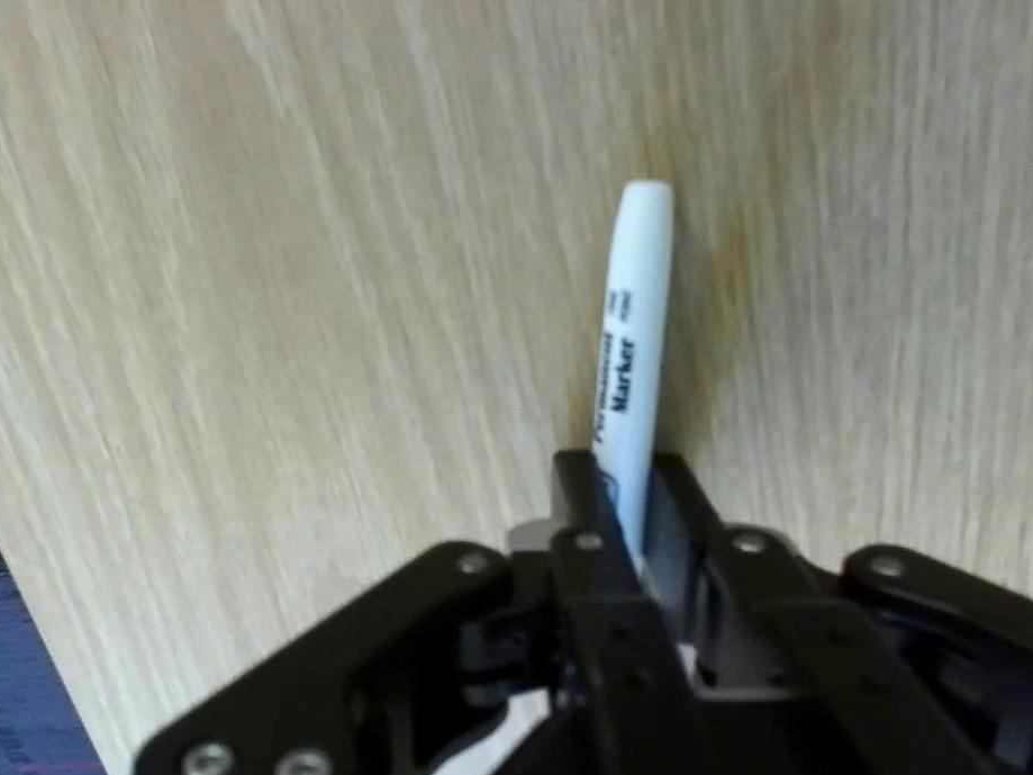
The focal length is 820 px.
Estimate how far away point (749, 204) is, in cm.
15.3
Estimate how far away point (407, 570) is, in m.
0.119
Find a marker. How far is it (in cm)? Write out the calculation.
Position in the image: (633, 365)
Opposite edges: (599, 372), (660, 377)
Apparent size = √((660 - 599)² + (377 - 372)²) = 61 px
Physical size ≈ 1.1 cm
Depth = focal length · physical size / apparent size = 820 · 1.1 / 61 = 14.8 cm
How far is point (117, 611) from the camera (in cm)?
21.5
